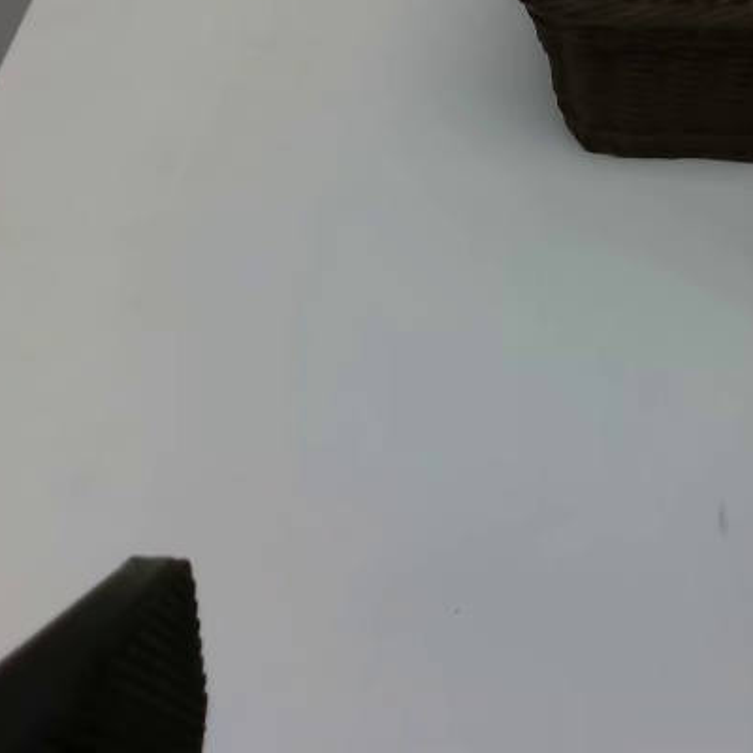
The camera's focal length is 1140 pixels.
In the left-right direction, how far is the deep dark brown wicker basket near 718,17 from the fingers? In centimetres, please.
right by 8.2 cm
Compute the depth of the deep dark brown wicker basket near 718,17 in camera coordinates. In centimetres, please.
46.4 cm
